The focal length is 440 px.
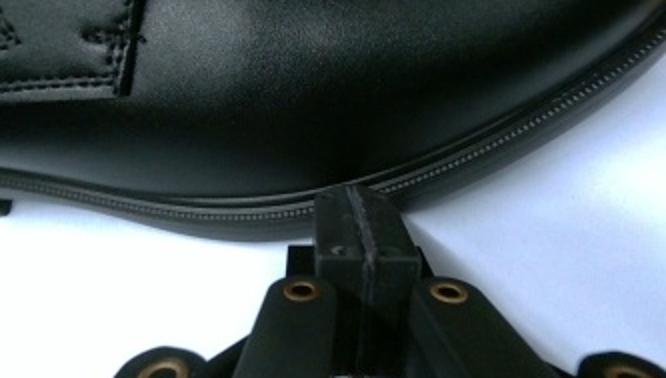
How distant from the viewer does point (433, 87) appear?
4.28 inches

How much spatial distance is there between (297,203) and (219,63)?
3.8 centimetres

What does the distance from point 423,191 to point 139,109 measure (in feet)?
0.225

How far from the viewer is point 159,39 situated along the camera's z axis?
8.6cm

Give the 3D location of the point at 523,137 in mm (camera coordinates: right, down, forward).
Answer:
(42, -12, 100)

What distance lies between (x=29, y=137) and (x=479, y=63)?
0.414 feet

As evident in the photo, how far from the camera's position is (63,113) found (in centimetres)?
11.6

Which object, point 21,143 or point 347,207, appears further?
point 21,143

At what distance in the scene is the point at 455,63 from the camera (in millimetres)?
114

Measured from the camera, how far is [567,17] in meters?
0.098

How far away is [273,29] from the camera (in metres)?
0.087

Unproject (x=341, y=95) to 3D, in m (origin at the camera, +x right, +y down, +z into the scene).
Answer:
(0.002, -0.022, 0.101)

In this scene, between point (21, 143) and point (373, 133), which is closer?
point (373, 133)

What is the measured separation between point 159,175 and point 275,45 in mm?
50

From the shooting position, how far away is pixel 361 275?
0.247 ft

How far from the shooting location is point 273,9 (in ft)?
0.283

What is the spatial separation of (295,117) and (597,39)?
69mm

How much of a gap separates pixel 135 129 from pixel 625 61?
122mm

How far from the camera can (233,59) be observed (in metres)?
0.089

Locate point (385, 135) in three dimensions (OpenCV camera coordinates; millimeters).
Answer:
(12, -12, 100)
